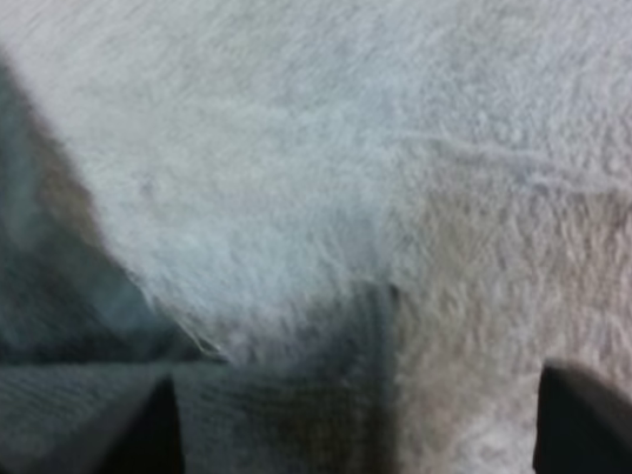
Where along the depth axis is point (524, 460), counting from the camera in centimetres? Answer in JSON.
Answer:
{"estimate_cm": 17.2}
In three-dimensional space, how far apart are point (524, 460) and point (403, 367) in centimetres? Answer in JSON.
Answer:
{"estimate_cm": 3.6}
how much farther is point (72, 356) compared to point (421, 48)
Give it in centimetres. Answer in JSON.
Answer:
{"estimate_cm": 2.7}
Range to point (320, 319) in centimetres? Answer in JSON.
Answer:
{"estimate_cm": 18.9}
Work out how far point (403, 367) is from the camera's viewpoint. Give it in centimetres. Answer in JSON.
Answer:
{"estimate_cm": 18.1}
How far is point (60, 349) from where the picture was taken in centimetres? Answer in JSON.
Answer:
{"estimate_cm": 20.1}
